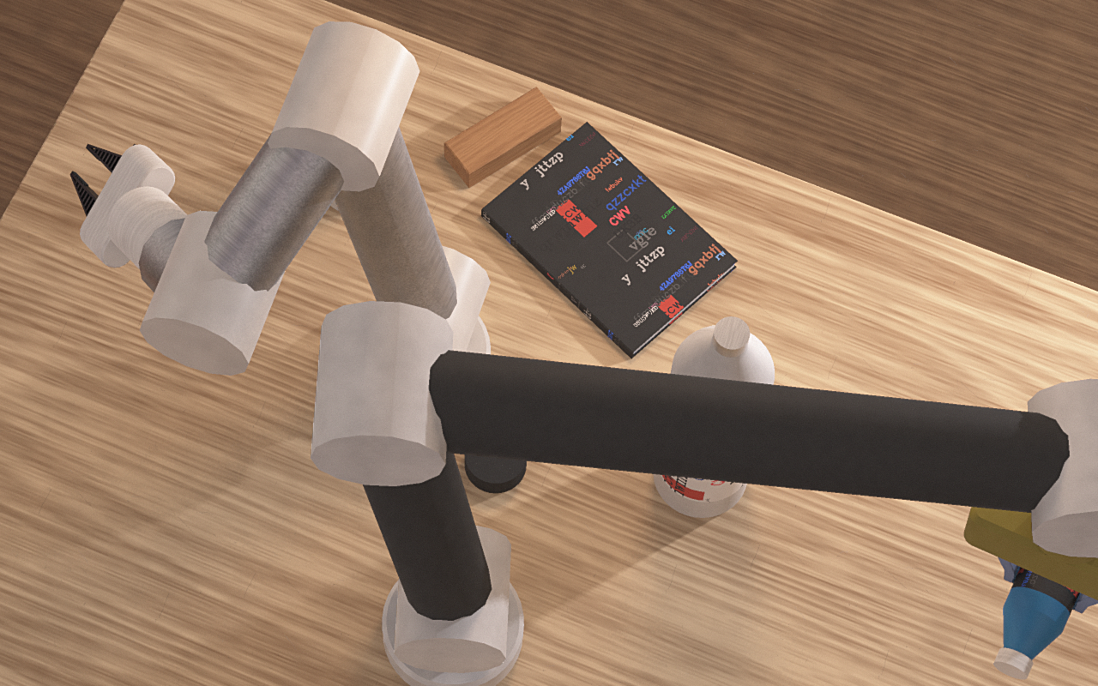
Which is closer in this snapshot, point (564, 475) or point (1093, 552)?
point (1093, 552)

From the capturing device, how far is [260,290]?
7.175ft

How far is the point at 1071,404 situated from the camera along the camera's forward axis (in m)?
2.00

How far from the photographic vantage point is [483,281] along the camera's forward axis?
2.47 metres

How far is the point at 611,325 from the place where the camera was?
8.458ft

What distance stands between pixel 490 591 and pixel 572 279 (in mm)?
382

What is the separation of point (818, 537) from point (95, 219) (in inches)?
28.30

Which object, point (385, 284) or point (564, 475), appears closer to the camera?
point (385, 284)

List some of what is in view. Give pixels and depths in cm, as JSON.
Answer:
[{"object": "book", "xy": [609, 239], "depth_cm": 261.6}]

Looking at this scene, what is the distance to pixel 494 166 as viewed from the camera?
2646 mm

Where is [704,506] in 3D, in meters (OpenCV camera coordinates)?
(0.142, 0.149, 2.489)

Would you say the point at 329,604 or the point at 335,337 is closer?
the point at 335,337

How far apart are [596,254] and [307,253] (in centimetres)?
27.7

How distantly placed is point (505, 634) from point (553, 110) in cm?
56.5

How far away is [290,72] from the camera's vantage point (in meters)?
2.70

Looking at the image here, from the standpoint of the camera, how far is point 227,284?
7.113ft

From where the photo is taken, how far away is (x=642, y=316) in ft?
8.47

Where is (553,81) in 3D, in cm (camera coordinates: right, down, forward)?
(0.6, -33.9, 354.1)
